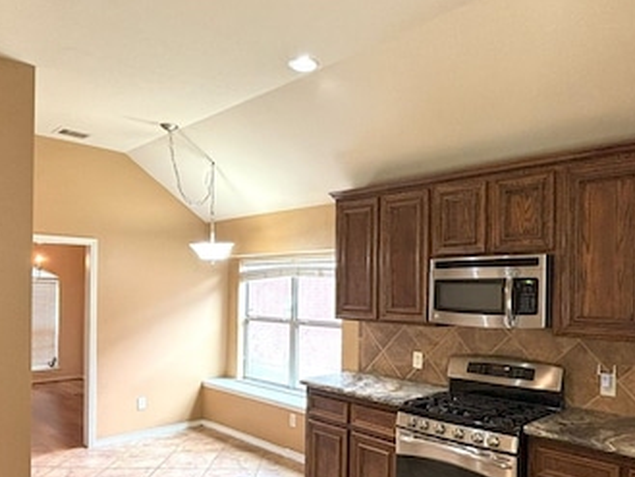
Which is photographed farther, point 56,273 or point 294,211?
point 56,273

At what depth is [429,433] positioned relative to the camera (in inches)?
109

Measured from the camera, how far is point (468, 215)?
3201mm

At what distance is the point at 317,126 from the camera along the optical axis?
12.2ft

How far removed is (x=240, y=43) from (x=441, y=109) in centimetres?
120

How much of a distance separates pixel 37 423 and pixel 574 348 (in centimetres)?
579

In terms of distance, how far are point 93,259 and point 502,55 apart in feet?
13.7

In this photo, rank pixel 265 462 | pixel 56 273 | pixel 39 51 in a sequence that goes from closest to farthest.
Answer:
pixel 39 51, pixel 265 462, pixel 56 273

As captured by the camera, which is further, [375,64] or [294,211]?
[294,211]

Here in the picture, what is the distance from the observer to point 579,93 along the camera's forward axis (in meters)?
2.60

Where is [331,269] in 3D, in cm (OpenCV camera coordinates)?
(15, 32, 493)

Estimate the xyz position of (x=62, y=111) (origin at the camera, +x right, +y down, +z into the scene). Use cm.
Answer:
(-196, -96, 415)

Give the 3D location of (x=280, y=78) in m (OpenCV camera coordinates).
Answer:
(-0.22, -0.99, 3.34)

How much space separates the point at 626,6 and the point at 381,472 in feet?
9.19

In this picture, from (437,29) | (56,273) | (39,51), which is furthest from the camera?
(56,273)

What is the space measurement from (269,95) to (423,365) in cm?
224

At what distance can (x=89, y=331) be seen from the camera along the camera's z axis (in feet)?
16.5

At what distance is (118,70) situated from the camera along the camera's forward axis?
131 inches

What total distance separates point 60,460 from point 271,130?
3.60m

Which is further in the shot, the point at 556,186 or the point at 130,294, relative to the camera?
the point at 130,294

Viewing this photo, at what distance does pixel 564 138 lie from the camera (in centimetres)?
288

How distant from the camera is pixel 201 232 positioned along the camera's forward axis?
6.02 m

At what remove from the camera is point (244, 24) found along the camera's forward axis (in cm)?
267
